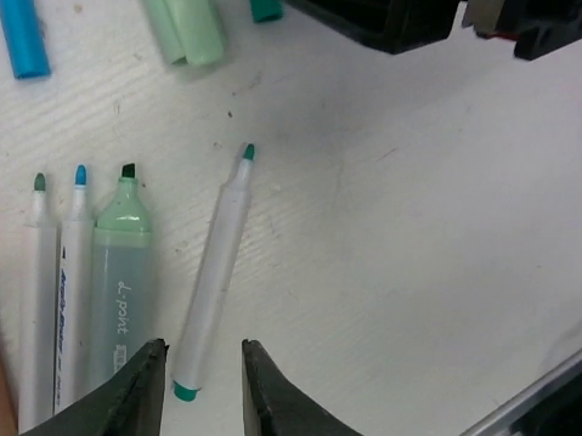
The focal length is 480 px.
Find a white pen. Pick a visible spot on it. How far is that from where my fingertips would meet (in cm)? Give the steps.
Where the fingertips would meet: pixel (209, 350), depth ≈ 14.8 cm
White pen: pixel (73, 347), depth ≈ 19.4 cm
Ahead = object depth − fingertip depth = 19.4 − 14.8 = 4.6 cm
Right of the fingertips ≈ -5.8 cm
Down from the fingertips ≈ 0.7 cm
Distance = √(ahead² + right² + down²) = √(4.6² + (-5.8)² + 0.7²) = 7.4 cm
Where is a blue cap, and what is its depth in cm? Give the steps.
Location: (18, 26)
Edge pixels: (3, 33), (38, 25)
Size in pixels = √((38 − 3)² + (33 − 25)²) = 36 px
Real size ≈ 1.2 cm
Depth = focal length × real size / size in pixels = 480 × 1.2 / 36 = 16.0 cm
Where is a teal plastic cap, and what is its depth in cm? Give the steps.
Location: (267, 7)
Edge pixels: (250, 7), (282, 7)
Size in pixels = 282 − 250 = 32 px
Real size ≈ 1.3 cm
Depth = focal length × real size / size in pixels = 480 × 1.3 / 32 = 19.5 cm
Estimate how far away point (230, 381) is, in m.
0.217
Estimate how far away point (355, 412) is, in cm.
23.9
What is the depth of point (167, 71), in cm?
18.6
